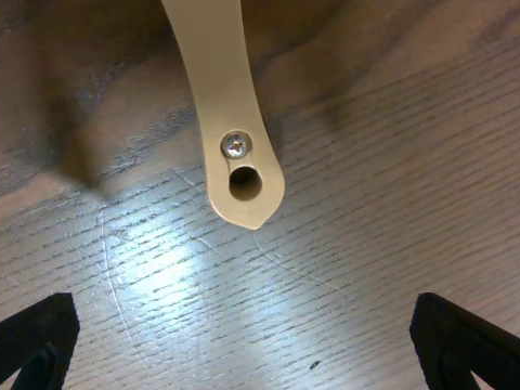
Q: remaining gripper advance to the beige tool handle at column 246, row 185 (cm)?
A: around 3 centimetres
